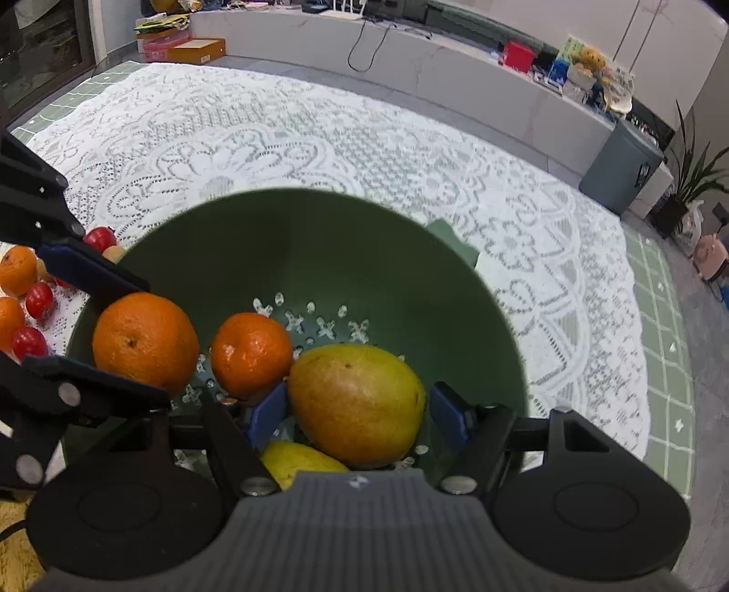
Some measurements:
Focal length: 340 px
Quick one: depth of the yellow-green mango at <358, 402> in centimeters? A rough figure will do. Just the number.

13

Say whether the yellow fruit at <299, 460> is located less than 6 cm from the camera that shot this. Return a boolean.

false

I want to know how far the point at <193, 334> is from the camera. Measure in centimeters. A rough figure will do. Just the number.

13

